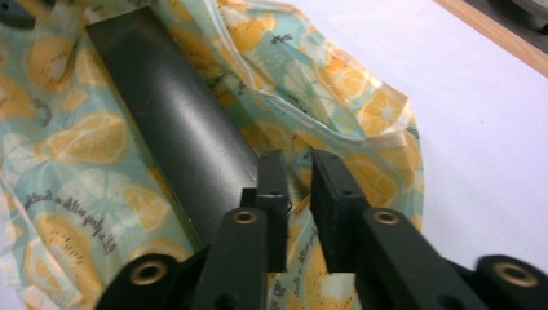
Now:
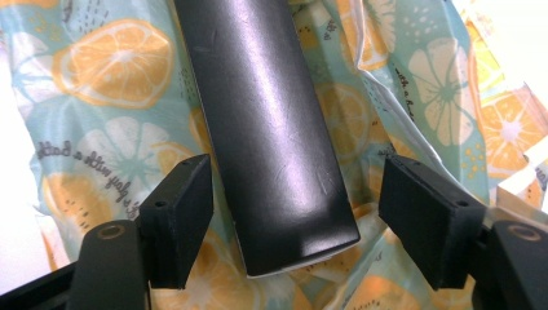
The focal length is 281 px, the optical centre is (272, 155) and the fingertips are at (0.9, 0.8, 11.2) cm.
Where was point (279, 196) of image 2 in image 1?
[220, 192]
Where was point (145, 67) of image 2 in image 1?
[105, 137]
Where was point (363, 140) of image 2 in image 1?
[290, 152]
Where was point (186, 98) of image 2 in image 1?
[143, 160]
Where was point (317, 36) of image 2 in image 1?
[233, 95]
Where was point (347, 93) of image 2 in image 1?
[266, 124]
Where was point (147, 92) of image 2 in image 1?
[110, 154]
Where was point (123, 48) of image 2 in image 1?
[88, 129]
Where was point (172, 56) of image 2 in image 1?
[125, 128]
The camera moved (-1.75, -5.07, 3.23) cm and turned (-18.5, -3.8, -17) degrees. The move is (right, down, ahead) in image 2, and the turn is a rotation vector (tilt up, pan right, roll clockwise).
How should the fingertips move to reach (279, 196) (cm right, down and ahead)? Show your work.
In image 1: (220, 192)
Lens distortion: small
Without the rotation = (220, 192) rotated by (18.5, 3.8, 17) degrees = (243, 87)
Disparity in y = 87 − 196 = -109 px
Pixels from centre = 87 − 155 = -68 px
Depth = (focal length × move down − pixels from centre × move ahead) / disparity = (281 × (-5.07) − (-68) × 3.23) / (-109) = (-1424.67 − (-219.64)) / (-109) = -1205.03 / (-109) = 11.1 cm
Right of the camera = (x − centre x) × depth / focal length = (279 − 272) × 11.1 / 281 = 0.3 cm
Down from the camera = (y − centre y) × depth / focal length = (196 − 155) × 11.1 / 281 = 1.6 cm
Offset = (right, down, depth) − fingertips = (0.3, 1.6, 11.1) − (0.9, 0.8, 11.2) = (-0.6, 0.8, -0.1) cm
If I closed now, would that point be between the fingertips? yes
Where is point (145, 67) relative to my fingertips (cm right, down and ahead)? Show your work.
In image 1: (105, 137)
Lens distortion: small
Without the rotation = (105, 137) rotated by (18.5, 3.8, 17) degrees = (140, -6)
Disparity in y = -6 − 67 = -73 px
Pixels from centre = -6 − 155 = -161 px
Depth = (focal length × move down − pixels from centre × move ahead) / disparity = (281 × (-5.07) − (-161) × 3.23) / (-73) = (-1424.67 − (-520.03)) / (-73) = -904.64 / (-73) = 12.4 cm
Right of the camera = (x − centre x) × depth / focal length = (145 − 272) × 12.4 / 281 = -5.6 cm
Down from the camera = (y − centre y) × depth / focal length = (67 − 155) × 12.4 / 281 = -3.9 cm
Offset = (right, down, depth) − fingertips = (-5.6, -3.9, 12.4) − (0.9, 0.8, 11.2) = (-6.5, -4.7, 1.2) cm
If I closed now, would that point be between the fingertips? no
